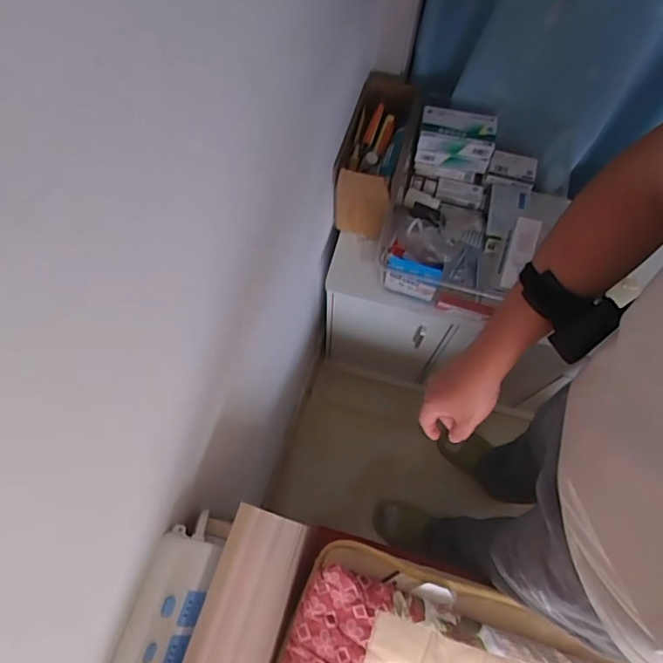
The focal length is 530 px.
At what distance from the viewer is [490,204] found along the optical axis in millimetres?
1045

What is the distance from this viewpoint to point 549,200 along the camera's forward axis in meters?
1.058

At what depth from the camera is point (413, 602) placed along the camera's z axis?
873mm

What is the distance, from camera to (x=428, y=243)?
3.246 ft

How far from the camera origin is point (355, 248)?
108.9 cm

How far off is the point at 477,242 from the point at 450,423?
51.8 centimetres

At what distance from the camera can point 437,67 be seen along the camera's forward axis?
41.07 inches

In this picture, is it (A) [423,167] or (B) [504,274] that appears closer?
(B) [504,274]

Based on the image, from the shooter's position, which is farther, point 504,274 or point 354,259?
point 354,259

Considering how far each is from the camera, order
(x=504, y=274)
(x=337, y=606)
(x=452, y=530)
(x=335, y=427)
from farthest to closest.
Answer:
(x=335, y=427) → (x=452, y=530) → (x=504, y=274) → (x=337, y=606)

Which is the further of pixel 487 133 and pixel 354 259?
pixel 354 259

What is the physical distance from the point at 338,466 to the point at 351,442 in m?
0.107

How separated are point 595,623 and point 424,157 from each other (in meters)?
0.802

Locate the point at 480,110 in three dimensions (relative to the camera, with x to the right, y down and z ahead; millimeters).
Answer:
(280, -416, 995)

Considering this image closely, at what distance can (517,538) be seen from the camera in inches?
31.73

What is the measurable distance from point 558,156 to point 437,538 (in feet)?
3.029

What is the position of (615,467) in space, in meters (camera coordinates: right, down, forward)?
(0.198, 0.095, 0.369)

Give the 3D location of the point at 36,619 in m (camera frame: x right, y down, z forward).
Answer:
(-0.410, 0.400, 0.733)

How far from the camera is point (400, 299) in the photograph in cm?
104.0

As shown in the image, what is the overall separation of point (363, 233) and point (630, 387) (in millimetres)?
751

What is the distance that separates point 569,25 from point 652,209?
1.661 feet

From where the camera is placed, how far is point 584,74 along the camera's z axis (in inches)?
34.67

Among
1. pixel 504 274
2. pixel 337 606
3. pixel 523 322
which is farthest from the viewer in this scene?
pixel 504 274
